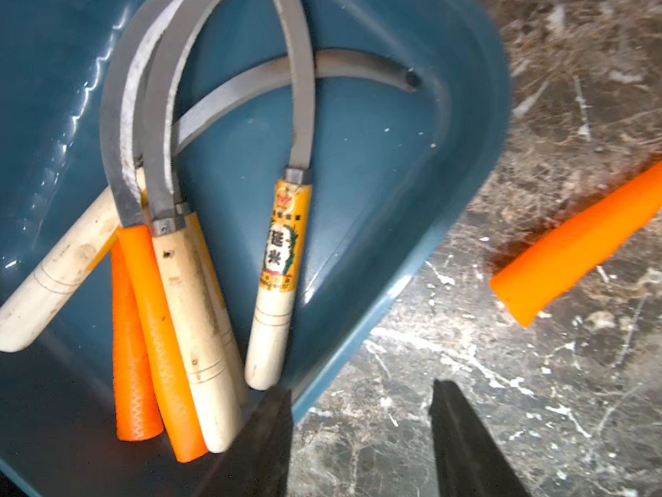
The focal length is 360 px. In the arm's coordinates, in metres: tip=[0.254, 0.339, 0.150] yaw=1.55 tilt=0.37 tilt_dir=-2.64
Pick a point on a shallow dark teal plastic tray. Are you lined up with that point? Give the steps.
Shallow dark teal plastic tray: pixel (29, 13)
Going straight down, the gripper lands at: (393, 297)
Error right in the image ≈ -0.201 m
Error up in the image ≈ 0.126 m
Image right, in the arm's axes = (cos(yaw), sin(yaw)) = (cos(1.55), sin(1.55)) = (0.021, 1.000)
Image up, in the arm's axes = (-sin(yaw), cos(yaw)) = (-1.000, 0.021)
Move = error right * image right + error up * image up = -0.201 * (0.021, 1.000) + 0.126 * (-1.000, 0.021) = (-0.130, -0.198) m
New position = tip + move = (0.254, 0.339) + (-0.130, -0.198) = (0.124, 0.141) m
Distance to move = sqrt((-0.130)^2 + (-0.198)^2) = 0.237 m
Lined up (within 0.02 m)? 0.237 >= 0.02, so no
